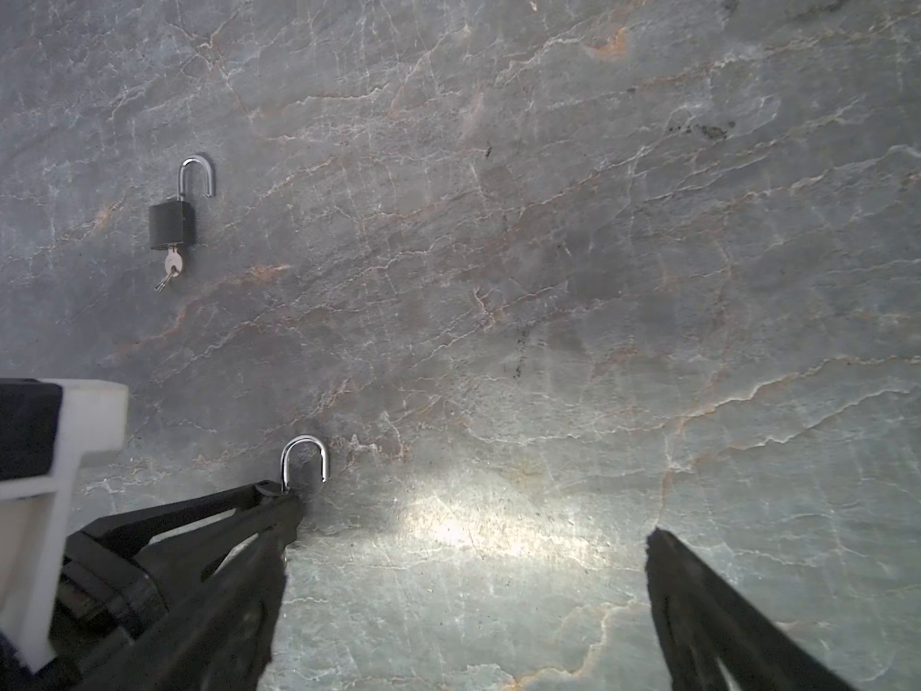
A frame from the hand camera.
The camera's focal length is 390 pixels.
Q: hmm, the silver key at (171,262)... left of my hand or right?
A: Left for the silver key at (171,262).
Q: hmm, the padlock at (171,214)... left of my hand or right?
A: Left for the padlock at (171,214).
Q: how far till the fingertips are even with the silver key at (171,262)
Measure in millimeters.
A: Still 209mm.
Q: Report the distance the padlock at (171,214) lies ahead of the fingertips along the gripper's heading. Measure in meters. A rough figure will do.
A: Something like 0.22m.
